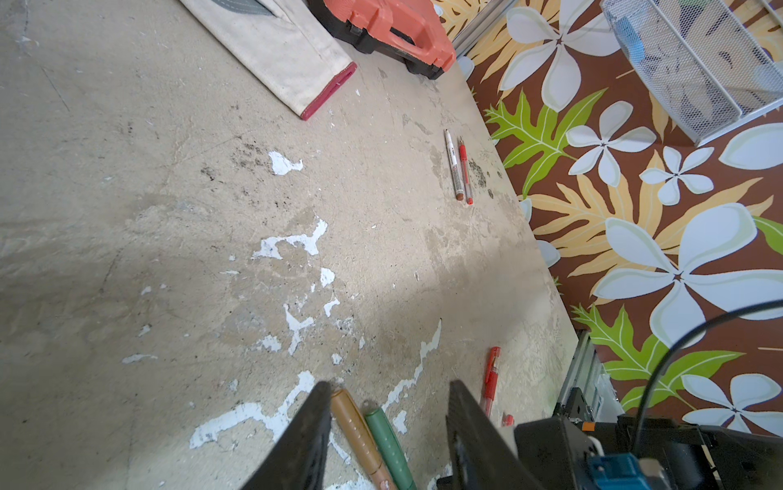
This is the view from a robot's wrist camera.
end effector to the dark green pen cap axial (inches): 2.2
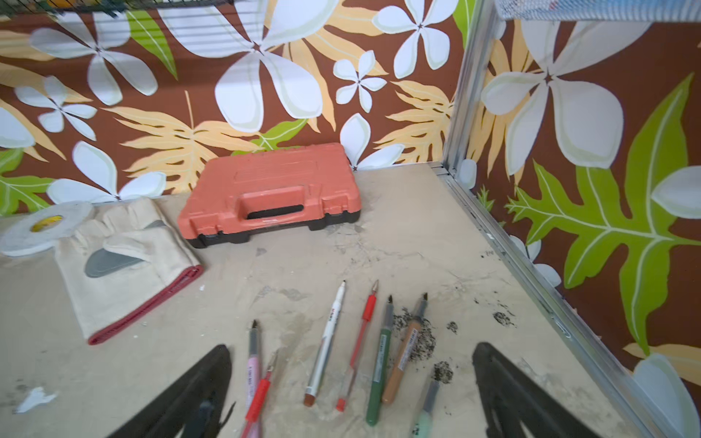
end effector to the red pen @ (368, 311) axial (inches): 5.9
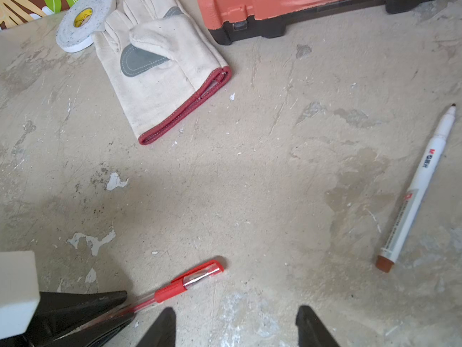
end effector to the brown cap @ (385, 263) axial (inches): 2.5
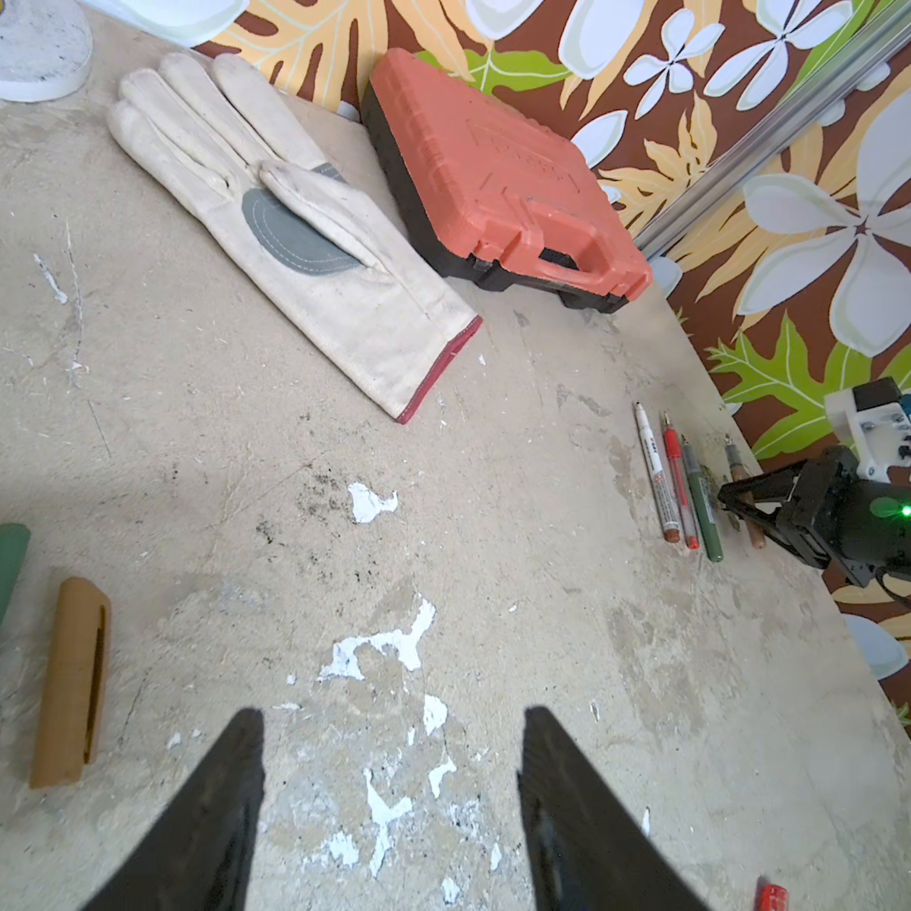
end effector to the work glove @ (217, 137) axial (inches): 11.4
